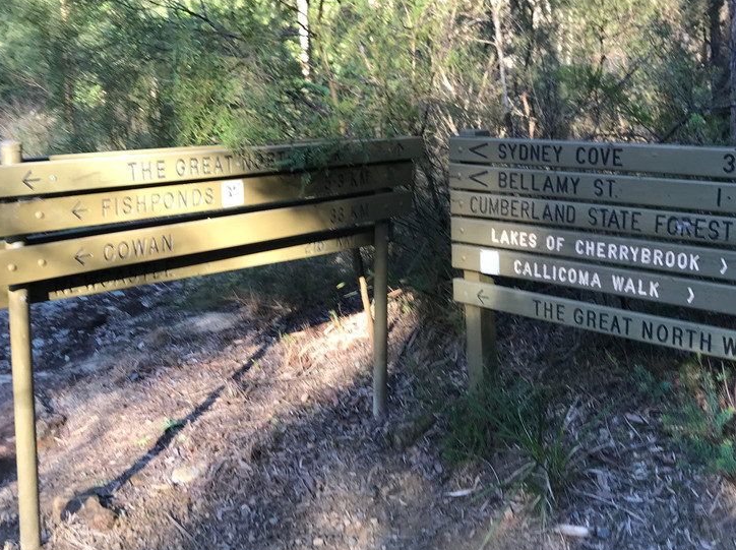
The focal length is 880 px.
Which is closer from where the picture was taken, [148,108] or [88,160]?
[88,160]

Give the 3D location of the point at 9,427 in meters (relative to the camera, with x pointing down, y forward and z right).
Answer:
(0.89, 5.32, -2.09)

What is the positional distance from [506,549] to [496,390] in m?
0.82

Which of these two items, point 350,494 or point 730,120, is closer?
point 350,494

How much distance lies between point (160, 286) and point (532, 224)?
181 inches

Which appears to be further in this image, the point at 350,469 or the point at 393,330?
the point at 393,330

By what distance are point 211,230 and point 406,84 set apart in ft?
5.26

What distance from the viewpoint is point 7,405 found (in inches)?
221

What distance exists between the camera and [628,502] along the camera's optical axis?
363 centimetres

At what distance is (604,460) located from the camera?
387cm

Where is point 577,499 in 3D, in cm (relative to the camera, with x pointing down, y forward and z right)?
(94, 371, 88)

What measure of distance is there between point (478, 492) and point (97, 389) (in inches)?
107

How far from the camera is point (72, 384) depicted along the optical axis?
5.70 meters

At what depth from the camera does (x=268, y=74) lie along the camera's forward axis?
16.2 ft

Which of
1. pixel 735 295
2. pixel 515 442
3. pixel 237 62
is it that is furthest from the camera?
pixel 237 62

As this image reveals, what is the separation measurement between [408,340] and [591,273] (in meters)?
1.73

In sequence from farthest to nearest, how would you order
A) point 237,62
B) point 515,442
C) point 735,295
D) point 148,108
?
point 148,108 > point 237,62 > point 515,442 > point 735,295

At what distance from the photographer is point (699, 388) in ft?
12.9

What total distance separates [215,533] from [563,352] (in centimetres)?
193

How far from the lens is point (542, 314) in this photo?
3981 millimetres

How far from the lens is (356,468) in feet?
14.1

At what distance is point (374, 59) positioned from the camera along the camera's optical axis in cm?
486

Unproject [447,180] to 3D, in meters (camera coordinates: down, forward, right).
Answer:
(-0.57, 5.28, 0.48)
